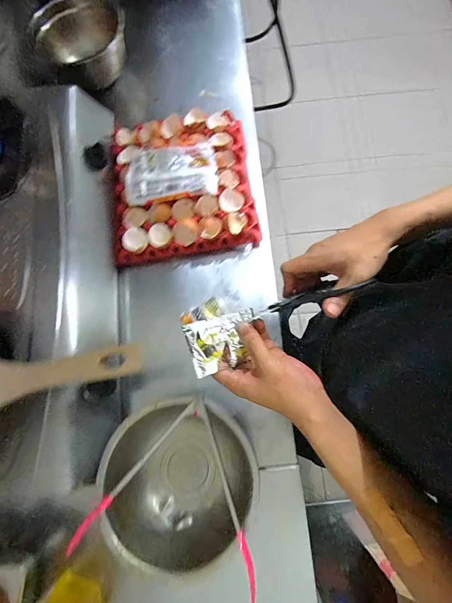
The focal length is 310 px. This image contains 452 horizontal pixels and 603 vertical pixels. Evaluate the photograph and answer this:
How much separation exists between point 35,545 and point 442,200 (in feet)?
2.674

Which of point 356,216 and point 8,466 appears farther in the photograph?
point 356,216

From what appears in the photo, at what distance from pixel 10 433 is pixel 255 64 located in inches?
65.54

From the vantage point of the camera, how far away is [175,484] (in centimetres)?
51.0

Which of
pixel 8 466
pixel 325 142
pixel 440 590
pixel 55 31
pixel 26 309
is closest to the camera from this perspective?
pixel 440 590

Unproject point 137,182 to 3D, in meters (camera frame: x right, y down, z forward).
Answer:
(-0.158, -0.215, 0.561)

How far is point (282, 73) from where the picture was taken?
140.3 centimetres

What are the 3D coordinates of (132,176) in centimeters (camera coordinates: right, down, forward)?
(-16.9, -22.6, 56.4)

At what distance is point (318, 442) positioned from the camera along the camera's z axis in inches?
12.76

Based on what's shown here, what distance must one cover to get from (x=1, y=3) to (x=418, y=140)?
1.838 m

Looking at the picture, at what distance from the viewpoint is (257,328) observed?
1.241 feet

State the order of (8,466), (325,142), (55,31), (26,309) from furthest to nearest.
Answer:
(325,142), (55,31), (26,309), (8,466)

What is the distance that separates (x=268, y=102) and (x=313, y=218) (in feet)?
2.039

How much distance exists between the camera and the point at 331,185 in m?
1.536

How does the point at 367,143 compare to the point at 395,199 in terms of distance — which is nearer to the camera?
the point at 395,199

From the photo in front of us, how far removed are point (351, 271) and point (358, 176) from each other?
1.399 m

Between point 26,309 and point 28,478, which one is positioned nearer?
point 28,478

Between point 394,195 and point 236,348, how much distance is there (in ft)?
4.975

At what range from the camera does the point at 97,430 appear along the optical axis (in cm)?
49.2

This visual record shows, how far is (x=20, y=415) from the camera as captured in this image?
0.452 metres

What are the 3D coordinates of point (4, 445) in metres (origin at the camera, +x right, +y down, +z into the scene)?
(-0.304, 0.198, 0.435)

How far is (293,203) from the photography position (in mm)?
1530

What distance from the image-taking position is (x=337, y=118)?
64.28 inches
